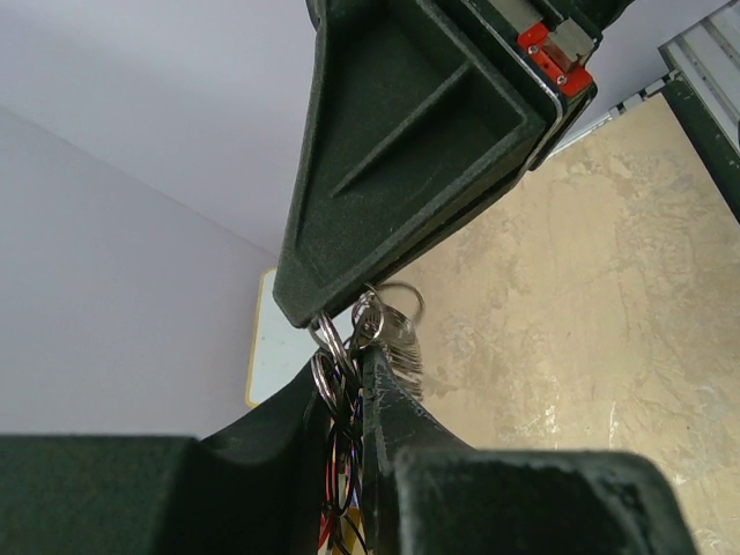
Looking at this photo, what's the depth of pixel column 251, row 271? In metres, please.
Roughly 0.899 m.
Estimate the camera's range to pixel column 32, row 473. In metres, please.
Looks like 0.031 m.
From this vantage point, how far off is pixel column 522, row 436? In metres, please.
Depth: 0.499 m.
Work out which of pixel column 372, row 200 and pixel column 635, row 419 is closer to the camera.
Pixel column 372, row 200 sits closer.
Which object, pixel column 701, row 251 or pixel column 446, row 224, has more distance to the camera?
That would be pixel column 701, row 251.
